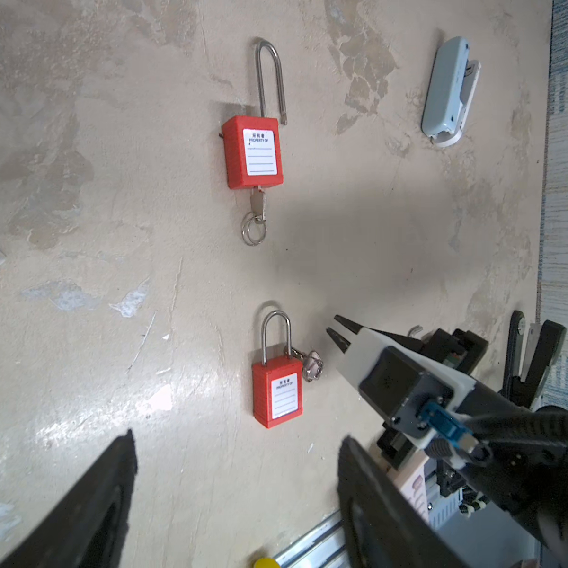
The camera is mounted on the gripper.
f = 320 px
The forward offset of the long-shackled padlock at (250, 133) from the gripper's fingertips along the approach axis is 18.4 cm.
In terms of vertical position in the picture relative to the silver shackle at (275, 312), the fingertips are further down.
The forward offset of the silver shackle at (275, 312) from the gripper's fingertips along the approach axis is 17.0 cm.
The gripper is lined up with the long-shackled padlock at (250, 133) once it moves 1.3 cm right and 7.0 cm up.
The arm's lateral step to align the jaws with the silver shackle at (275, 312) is 3.6 cm right.
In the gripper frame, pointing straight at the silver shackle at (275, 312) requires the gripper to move down.
